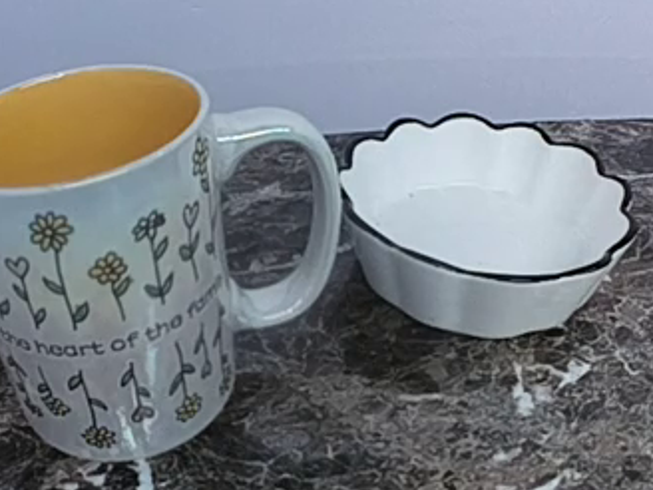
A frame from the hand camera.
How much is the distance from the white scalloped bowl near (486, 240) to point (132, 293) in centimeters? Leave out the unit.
19.9
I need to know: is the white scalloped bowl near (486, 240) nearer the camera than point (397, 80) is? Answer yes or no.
yes
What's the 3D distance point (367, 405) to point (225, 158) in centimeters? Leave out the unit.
11.1
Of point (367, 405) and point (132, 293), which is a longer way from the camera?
point (367, 405)
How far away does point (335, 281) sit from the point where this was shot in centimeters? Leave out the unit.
32.0
